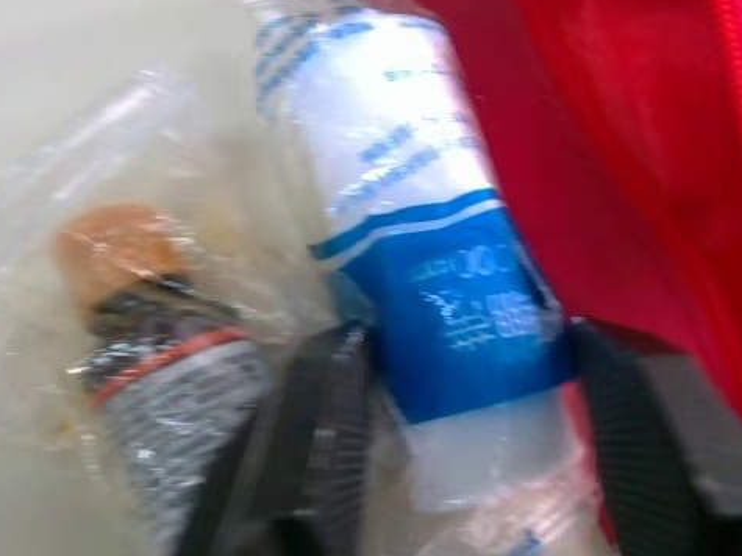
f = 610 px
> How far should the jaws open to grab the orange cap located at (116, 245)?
2.0 cm
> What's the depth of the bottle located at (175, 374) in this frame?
10.3 cm
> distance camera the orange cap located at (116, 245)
10.8 cm
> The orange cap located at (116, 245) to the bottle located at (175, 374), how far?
2.6 cm
